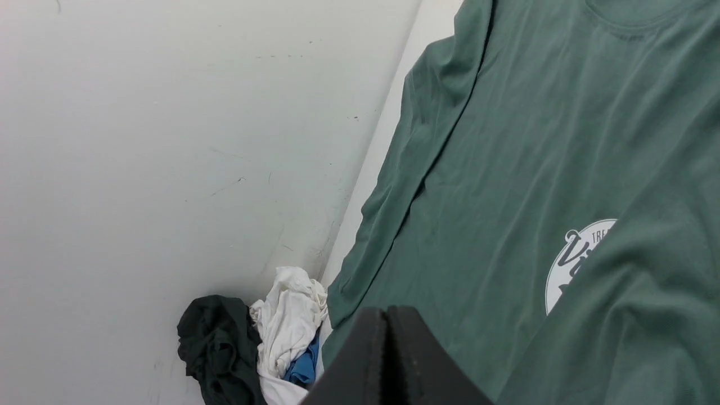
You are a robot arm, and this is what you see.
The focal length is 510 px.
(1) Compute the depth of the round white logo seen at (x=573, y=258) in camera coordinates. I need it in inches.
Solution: It's 11.7 in away.
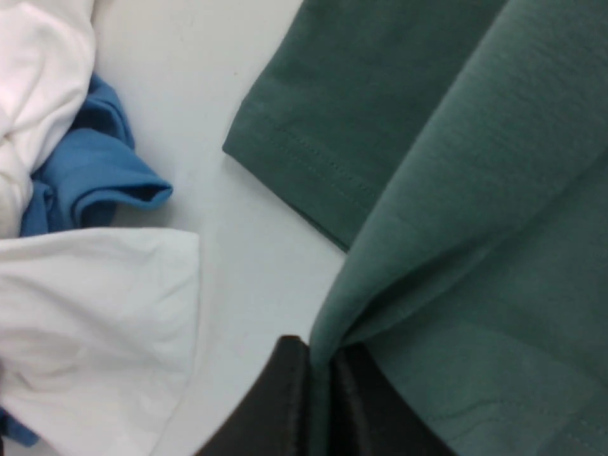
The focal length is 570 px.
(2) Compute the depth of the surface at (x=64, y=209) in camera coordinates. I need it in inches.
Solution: It's 9.6 in away.
